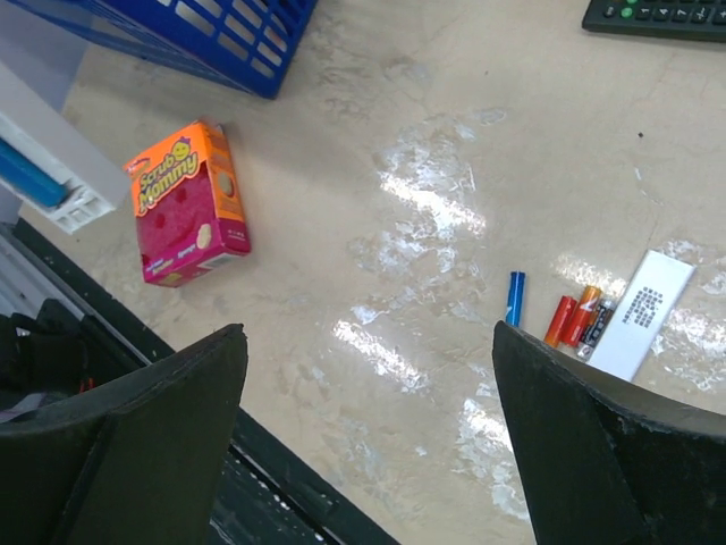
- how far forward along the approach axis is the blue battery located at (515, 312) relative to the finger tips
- ~10.5 centimeters
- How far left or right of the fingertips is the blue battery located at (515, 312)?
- 10.5 centimeters to the right
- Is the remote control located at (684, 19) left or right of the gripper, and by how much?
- 20.3 centimeters to the right
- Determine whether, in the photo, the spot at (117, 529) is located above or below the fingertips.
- below
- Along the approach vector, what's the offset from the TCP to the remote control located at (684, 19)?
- ~23.0 centimeters
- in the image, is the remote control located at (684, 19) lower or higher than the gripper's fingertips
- higher
